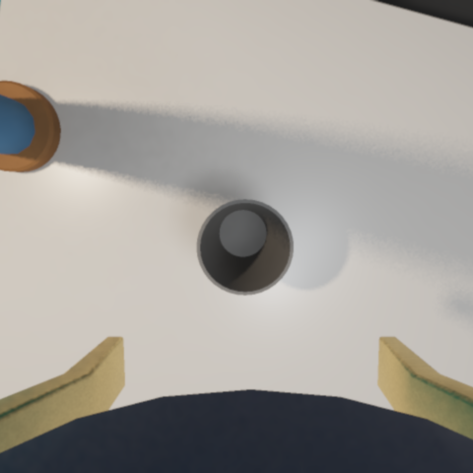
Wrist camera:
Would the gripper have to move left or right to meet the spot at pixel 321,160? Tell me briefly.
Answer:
Right for the spot at pixel 321,160.
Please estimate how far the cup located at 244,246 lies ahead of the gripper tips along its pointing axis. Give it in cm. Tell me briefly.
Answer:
Around 32 cm to go.
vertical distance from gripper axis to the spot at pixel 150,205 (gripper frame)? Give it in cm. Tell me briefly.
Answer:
It's 4 cm up.
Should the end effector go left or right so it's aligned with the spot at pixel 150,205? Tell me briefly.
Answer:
It's left for the spot at pixel 150,205.
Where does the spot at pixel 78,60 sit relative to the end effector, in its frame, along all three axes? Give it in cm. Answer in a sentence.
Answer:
You'd move 18 cm to the left, 19 cm up and 31 cm forward.
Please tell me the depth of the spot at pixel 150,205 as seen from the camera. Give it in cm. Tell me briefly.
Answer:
Roughly 43 cm from the viewpoint.
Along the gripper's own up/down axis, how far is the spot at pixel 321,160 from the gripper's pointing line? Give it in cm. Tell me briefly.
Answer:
Should be 9 cm up.
